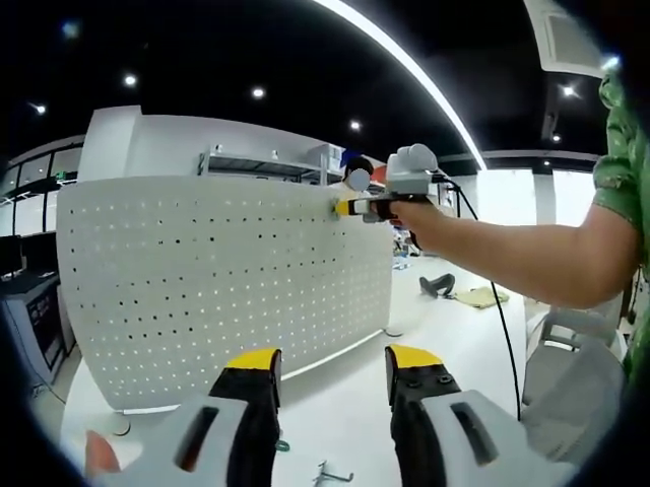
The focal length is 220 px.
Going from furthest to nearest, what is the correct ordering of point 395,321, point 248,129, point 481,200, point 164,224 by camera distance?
point 481,200
point 248,129
point 395,321
point 164,224

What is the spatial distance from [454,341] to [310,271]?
429 millimetres

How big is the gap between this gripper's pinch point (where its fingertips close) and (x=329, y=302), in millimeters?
310

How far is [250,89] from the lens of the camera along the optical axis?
214.8 cm

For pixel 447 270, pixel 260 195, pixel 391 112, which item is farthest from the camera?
pixel 391 112

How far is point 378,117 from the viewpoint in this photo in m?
3.11

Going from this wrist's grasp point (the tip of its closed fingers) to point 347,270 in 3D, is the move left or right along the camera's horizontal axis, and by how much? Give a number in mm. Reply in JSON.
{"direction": "right", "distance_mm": 40}

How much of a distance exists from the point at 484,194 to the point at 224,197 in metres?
5.85

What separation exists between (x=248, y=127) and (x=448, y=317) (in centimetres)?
316.9

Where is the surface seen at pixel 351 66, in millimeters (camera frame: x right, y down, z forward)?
(264, -2208, 1895)

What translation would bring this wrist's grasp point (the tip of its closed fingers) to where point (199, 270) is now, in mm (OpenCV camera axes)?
(-181, -20, 137)

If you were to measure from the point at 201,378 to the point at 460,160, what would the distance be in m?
5.91

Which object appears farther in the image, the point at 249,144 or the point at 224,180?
the point at 249,144

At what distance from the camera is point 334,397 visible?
31.7cm

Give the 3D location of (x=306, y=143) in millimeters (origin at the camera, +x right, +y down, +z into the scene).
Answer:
(-396, -1744, 3252)

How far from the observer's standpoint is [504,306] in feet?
2.03

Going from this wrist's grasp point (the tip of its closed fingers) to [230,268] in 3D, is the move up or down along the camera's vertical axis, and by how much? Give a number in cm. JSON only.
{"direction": "up", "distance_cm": 2.1}

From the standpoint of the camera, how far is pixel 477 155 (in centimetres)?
337.2

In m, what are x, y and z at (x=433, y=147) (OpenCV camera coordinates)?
(2.345, -2.300, 4.096)

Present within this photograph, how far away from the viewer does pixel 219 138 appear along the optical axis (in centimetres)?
230.0

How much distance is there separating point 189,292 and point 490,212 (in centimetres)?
580.1

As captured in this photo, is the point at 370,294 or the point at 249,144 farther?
the point at 249,144

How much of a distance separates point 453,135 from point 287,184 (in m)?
4.54

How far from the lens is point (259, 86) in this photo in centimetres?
212.1

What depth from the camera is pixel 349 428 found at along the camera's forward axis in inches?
9.43

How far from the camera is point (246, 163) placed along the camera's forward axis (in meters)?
2.19
